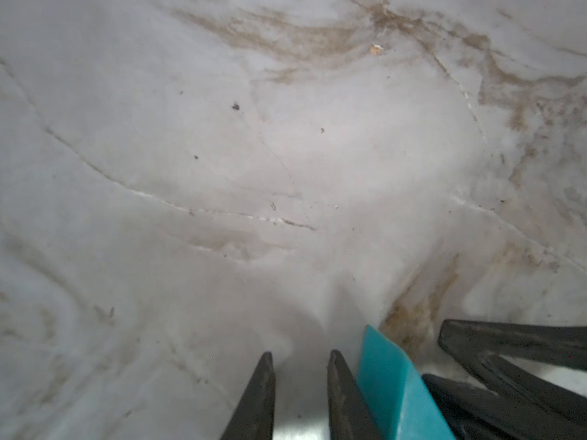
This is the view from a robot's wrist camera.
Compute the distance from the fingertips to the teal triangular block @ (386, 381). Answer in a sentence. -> Right now, the teal triangular block @ (386, 381) is 3.0 centimetres from the gripper tips.
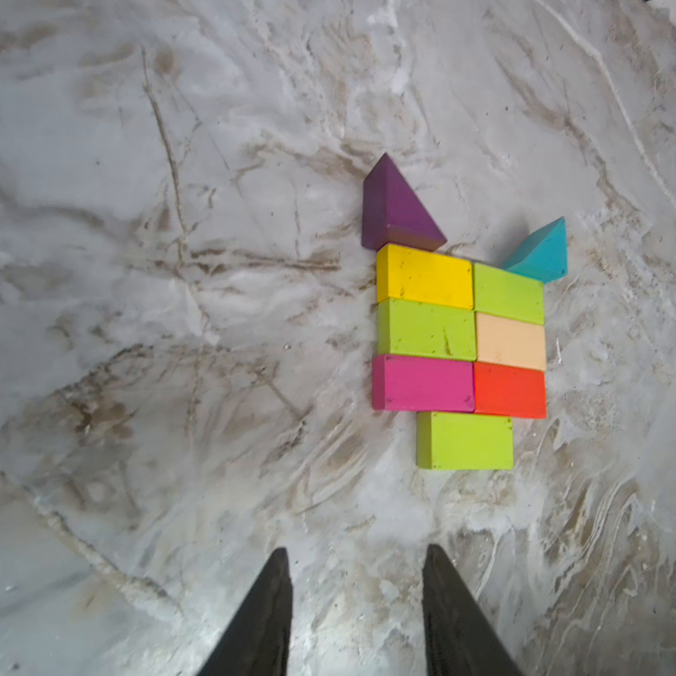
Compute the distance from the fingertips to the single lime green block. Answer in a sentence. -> Right now, the single lime green block is 13.8 centimetres from the gripper tips.
